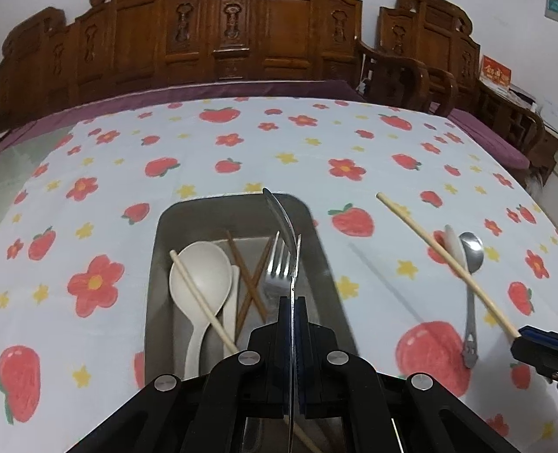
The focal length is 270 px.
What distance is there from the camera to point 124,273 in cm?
22.4

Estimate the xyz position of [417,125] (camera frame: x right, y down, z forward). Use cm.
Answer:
(32.7, -24.6, 54.9)

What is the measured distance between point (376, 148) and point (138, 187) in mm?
376

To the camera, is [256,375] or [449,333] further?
[449,333]

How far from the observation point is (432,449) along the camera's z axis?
38 mm

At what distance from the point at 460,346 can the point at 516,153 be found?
3.919ft

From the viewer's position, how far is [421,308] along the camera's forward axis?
0.215m

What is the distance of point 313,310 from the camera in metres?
0.211

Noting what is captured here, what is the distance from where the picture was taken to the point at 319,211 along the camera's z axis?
0.983 ft

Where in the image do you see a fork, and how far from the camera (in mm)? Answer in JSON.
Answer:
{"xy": [276, 275], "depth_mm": 230}

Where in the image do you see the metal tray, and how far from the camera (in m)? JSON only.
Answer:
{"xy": [162, 225], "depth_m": 0.201}

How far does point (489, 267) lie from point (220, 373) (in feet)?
1.082

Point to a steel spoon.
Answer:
[280,221]

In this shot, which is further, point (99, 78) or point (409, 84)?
point (99, 78)

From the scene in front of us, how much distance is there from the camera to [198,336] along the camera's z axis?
6.82 inches

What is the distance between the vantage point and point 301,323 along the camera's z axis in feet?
0.330

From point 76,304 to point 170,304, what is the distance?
0.105 meters

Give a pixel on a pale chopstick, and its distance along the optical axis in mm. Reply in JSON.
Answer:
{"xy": [205, 306], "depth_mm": 189}

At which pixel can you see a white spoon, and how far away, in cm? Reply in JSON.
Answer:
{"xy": [201, 273], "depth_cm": 20.3}

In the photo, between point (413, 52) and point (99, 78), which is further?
point (413, 52)

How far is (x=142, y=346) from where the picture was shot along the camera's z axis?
6.98 inches

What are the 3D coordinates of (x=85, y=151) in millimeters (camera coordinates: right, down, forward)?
(-361, -142, 391)
